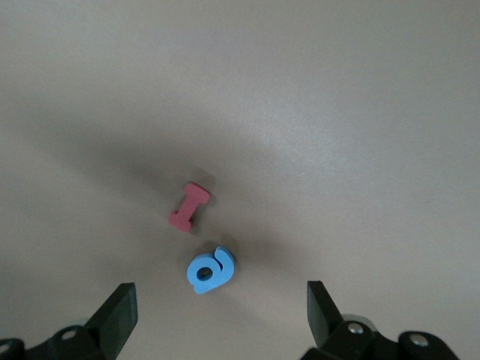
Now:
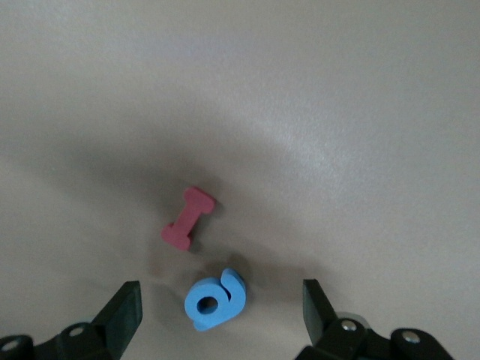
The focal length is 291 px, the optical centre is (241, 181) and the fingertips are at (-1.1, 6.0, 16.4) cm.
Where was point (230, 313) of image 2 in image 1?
[222, 279]
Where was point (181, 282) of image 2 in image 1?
[183, 255]
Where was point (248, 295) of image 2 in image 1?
[236, 266]
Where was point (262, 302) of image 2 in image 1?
[247, 271]
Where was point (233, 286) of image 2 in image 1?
[224, 259]
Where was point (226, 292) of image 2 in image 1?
[218, 264]
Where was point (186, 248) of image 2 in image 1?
[187, 230]
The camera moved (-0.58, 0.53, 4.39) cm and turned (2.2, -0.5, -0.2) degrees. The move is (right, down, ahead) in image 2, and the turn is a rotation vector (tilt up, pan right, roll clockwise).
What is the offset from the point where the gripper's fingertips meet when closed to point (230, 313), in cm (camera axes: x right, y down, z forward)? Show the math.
Same point in image 1: (222, 279)
Lens distortion: small
With the camera's turn undone = (222, 279) rotated by (-2.2, 0.5, 0.2) degrees = (224, 291)
Parallax in y = 291 − 313 = -22 px
Pixels from centre = 291 − 181 = 110 px
Depth = (focal length × move down − pixels from centre × move ahead) ÷ parallax = (291 × 0.53 − 110 × 4.39) ÷ (-22) = (154.23 − 482.9) ÷ (-22) = -328.67 ÷ (-22) = 14.9 cm
Right of the camera = (x − centre x) × depth ÷ focal length = (230 − 241) × 14.9 ÷ 291 = -0.6 cm
Down from the camera = (y − centre y) × depth ÷ focal length = (313 − 181) × 14.9 ÷ 291 = 6.8 cm
Offset = (right, down, depth) − fingertips = (-0.6, 6.8, 14.9) − (-1.1, 6.0, 16.4) = (0.5, 0.8, -1.5) cm
Would the fingertips close on that exact spot? yes
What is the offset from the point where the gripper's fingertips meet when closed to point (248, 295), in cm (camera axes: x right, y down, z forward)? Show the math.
Same point in image 1: (236, 266)
Lens distortion: small
With the camera's turn undone = (236, 266) rotated by (-2.2, 0.5, 0.2) degrees = (238, 278)
Parallax in y = 278 − 295 = -17 px
Pixels from centre = 278 − 181 = 97 px
Depth = (focal length × move down − pixels from centre × move ahead) ÷ parallax = (291 × 0.53 − 97 × 4.39) ÷ (-17) = (154.23 − 425.83) ÷ (-17) = -271.6 ÷ (-17) = 16.0 cm
Right of the camera = (x − centre x) × depth ÷ focal length = (248 − 241) × 16.0 ÷ 291 = 0.4 cm
Down from the camera = (y − centre y) × depth ÷ focal length = (295 − 181) × 16.0 ÷ 291 = 6.3 cm
Offset = (right, down, depth) − fingertips = (0.4, 6.3, 16.0) − (-1.1, 6.0, 16.4) = (1.5, 0.3, -0.4) cm
Would the fingertips close on that exact spot? yes
